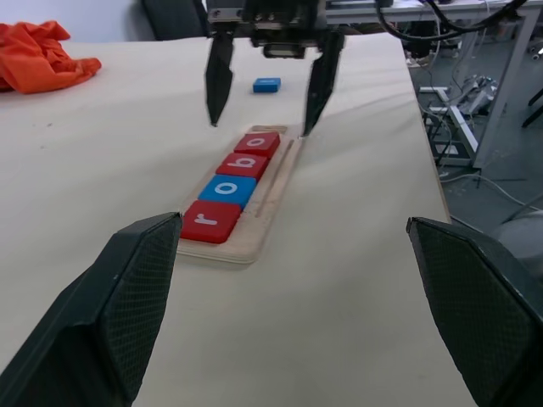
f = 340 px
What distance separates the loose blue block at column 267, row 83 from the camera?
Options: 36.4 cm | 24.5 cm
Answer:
36.4 cm
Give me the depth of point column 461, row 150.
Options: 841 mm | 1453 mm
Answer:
1453 mm
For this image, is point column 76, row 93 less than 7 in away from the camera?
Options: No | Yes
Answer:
No
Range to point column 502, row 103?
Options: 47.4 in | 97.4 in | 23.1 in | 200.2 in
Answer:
47.4 in
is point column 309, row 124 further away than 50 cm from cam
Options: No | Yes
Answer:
No
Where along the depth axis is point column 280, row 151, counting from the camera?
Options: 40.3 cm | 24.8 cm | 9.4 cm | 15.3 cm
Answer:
24.8 cm
